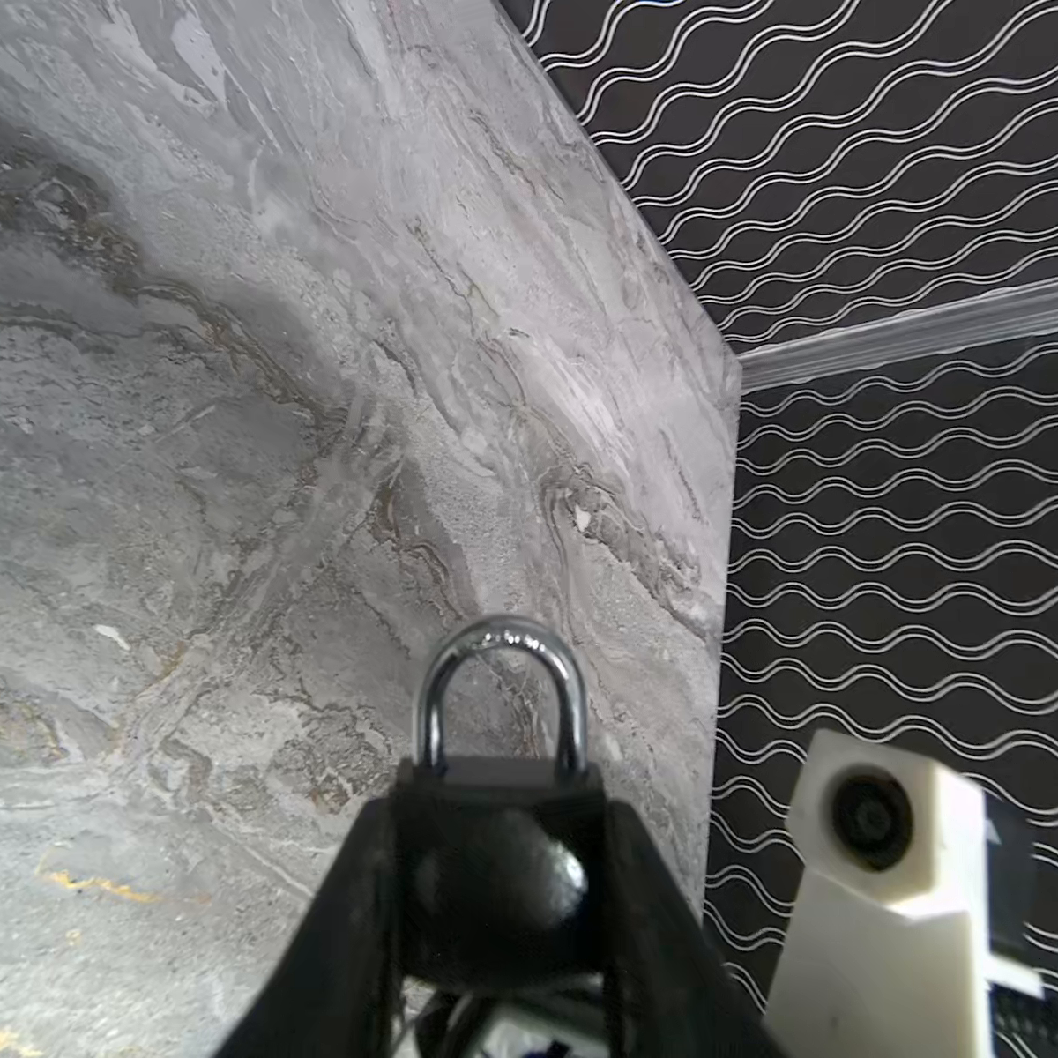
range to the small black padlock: 3 inches.
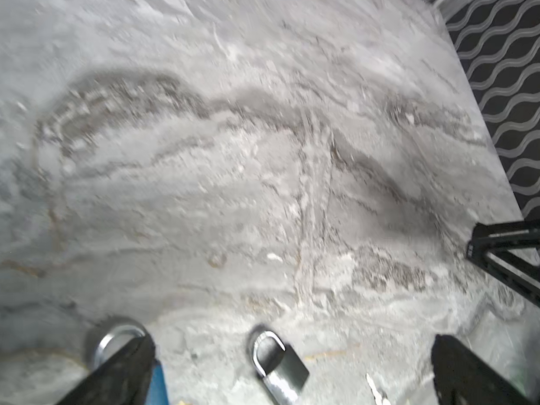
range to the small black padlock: 8 inches.
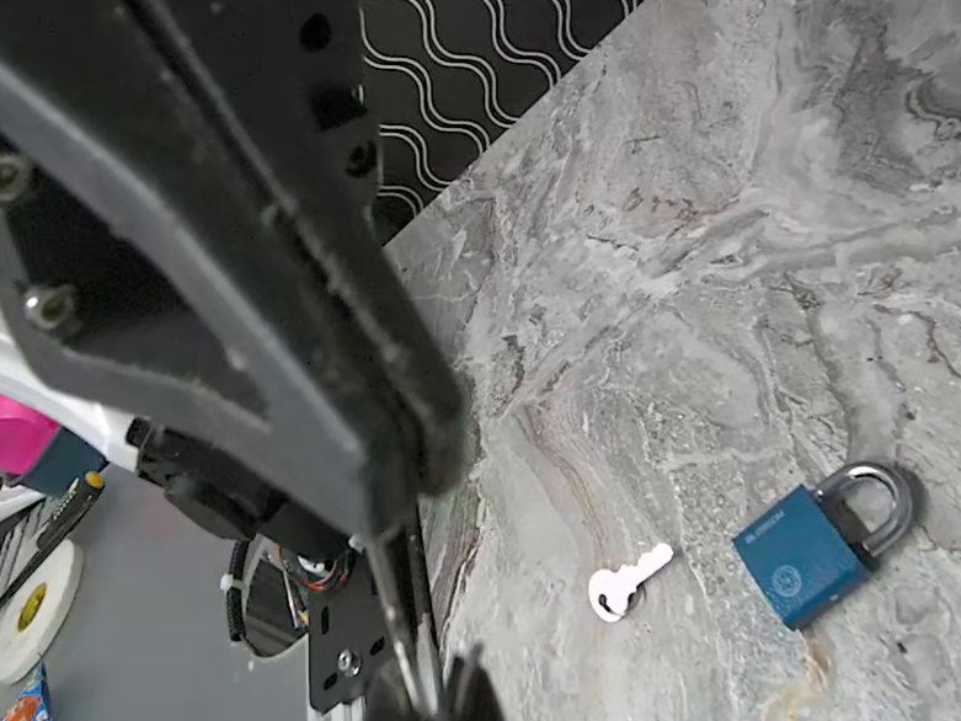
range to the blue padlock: 12 inches.
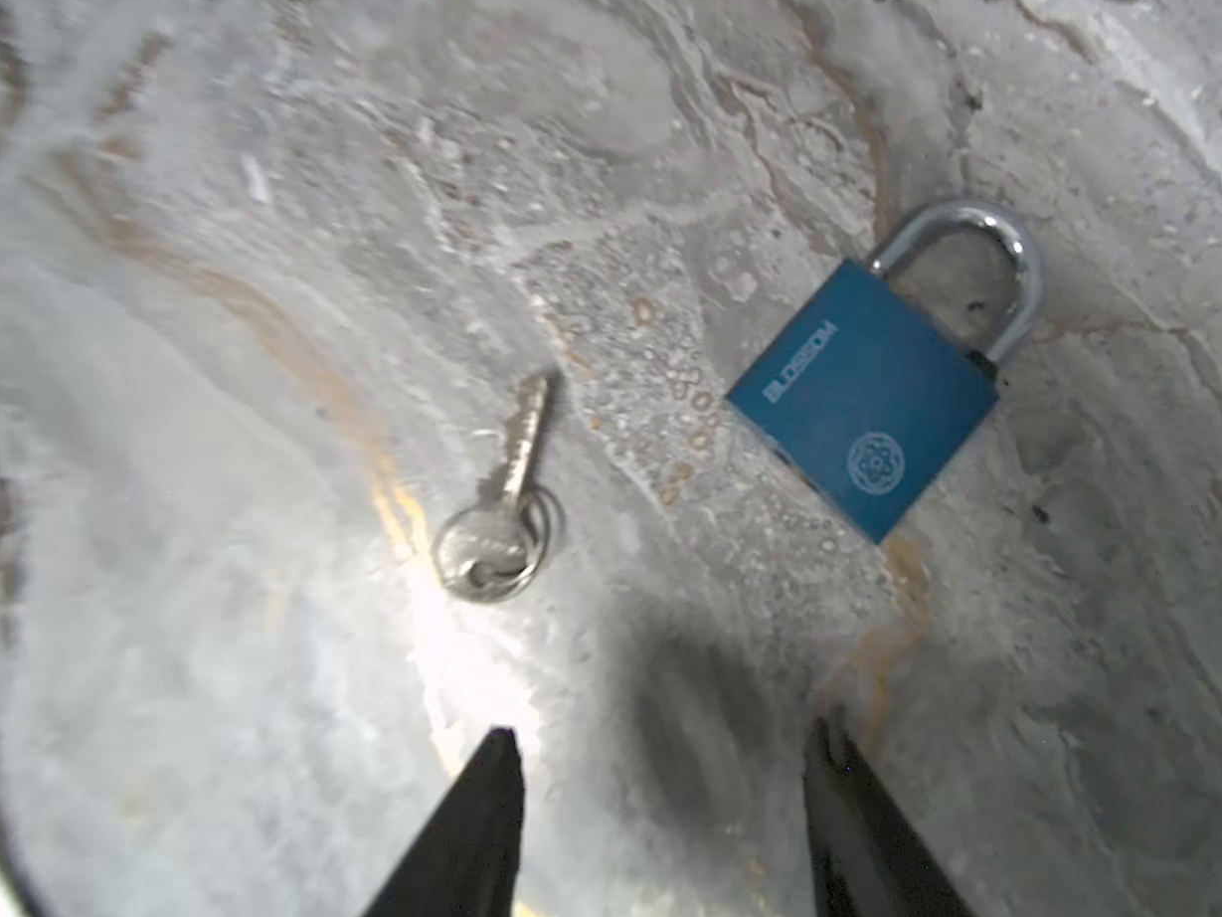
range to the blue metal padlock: 5 inches.
